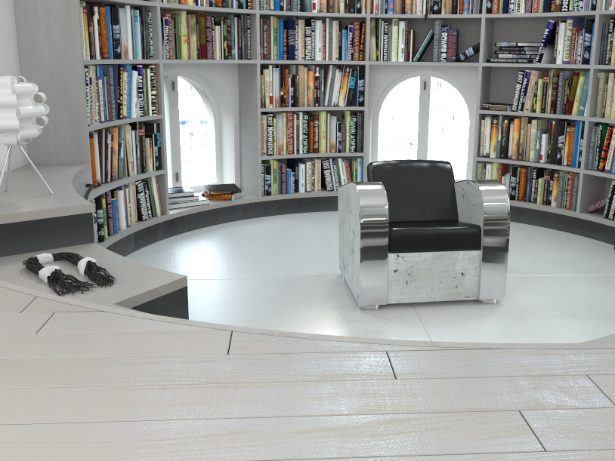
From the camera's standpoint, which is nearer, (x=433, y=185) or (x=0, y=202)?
(x=0, y=202)

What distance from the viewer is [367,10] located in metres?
5.44

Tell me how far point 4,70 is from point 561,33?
12.6 ft

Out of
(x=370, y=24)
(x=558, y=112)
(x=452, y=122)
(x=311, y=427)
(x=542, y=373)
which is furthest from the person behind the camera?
(x=452, y=122)

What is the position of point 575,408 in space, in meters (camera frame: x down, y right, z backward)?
(0.33, 0.49, -1.22)

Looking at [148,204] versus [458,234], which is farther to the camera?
[148,204]

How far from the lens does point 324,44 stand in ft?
18.2

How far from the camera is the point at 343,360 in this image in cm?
142

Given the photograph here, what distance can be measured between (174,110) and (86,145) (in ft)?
18.8

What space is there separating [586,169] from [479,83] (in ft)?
3.63

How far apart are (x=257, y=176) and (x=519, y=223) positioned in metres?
2.19

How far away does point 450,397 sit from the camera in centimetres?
127

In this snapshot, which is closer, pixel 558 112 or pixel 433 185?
pixel 433 185

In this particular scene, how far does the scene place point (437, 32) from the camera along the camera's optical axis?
5.42 meters

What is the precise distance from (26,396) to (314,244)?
3.59m

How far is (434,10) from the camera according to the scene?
17.7 feet

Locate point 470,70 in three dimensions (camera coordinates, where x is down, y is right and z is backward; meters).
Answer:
(-1.39, 1.41, -5.73)

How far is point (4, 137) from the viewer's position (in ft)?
9.55

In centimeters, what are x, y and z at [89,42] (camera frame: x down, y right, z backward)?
(-112, -129, -401)

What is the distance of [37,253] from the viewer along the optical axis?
2777mm

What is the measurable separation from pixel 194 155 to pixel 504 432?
25.4m

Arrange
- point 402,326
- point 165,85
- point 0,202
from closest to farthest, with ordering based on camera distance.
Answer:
point 0,202
point 402,326
point 165,85

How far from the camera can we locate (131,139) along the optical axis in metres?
4.57
